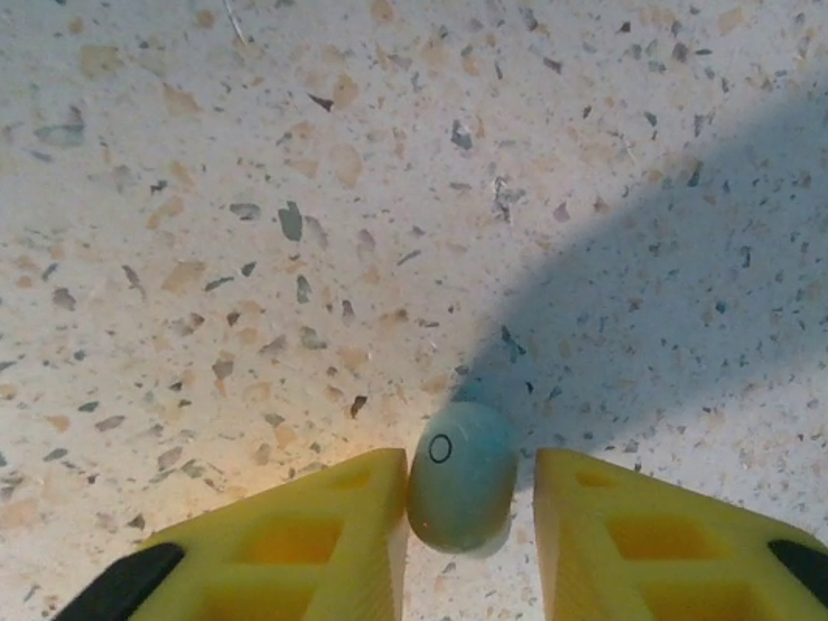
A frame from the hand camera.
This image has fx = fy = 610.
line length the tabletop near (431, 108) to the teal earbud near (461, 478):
52 mm
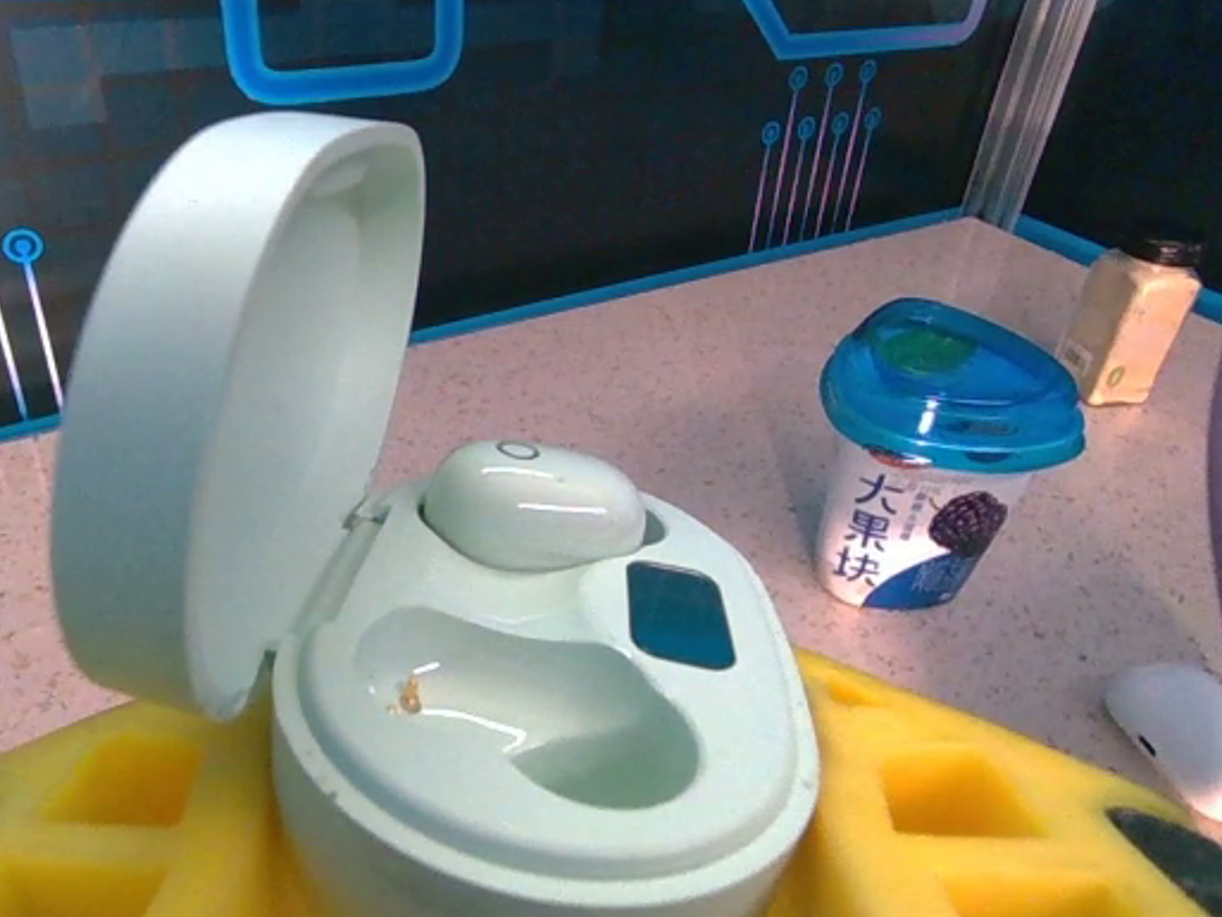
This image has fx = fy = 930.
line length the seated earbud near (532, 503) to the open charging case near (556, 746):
21 mm
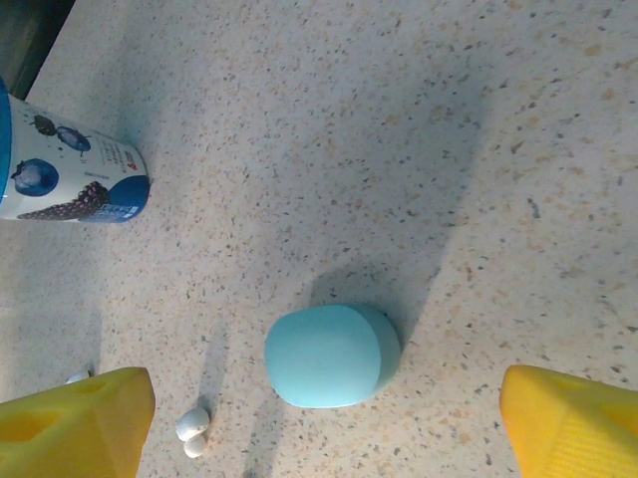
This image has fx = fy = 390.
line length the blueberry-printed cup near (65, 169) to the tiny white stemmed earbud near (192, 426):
173 mm
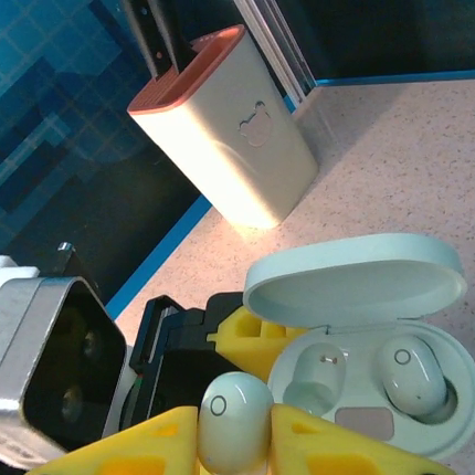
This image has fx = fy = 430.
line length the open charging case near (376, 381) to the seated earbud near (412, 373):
12 mm
